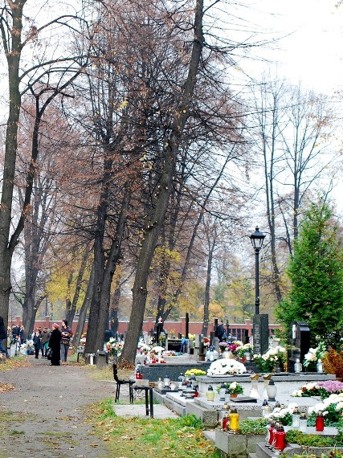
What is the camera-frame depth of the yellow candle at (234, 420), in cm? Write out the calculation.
Edge pixels: (234, 408), (234, 433)
Real size across the view ≈ 30.3 cm
Size in pixels = 433 - 408 = 25 px
Focal length ≈ 870 px
Depth = focal length · real size / size in pixels = 870 · 30.3 / 25 = 1054.4 cm
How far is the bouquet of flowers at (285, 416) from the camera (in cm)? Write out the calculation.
Edge pixels: (268, 415), (294, 415)
Real size across the view ≈ 31.5 cm
Size in pixels = 294 - 268 = 26 px
Depth = focal length · real size / size in pixels = 870 · 31.5 / 26 = 1054.0 cm
